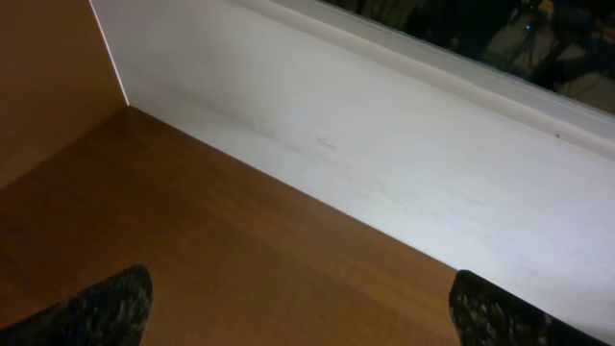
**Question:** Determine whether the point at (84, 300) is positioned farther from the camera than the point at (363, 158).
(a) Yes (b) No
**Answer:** b

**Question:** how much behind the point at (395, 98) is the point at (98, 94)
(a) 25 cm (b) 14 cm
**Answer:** a

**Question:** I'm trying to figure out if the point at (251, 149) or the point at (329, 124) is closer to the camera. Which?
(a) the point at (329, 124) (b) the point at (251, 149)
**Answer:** a

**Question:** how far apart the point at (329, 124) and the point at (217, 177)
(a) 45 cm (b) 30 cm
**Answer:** b

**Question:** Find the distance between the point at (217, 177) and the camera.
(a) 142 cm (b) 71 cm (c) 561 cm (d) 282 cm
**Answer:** b

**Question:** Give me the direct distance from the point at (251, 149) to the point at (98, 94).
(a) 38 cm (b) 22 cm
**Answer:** a

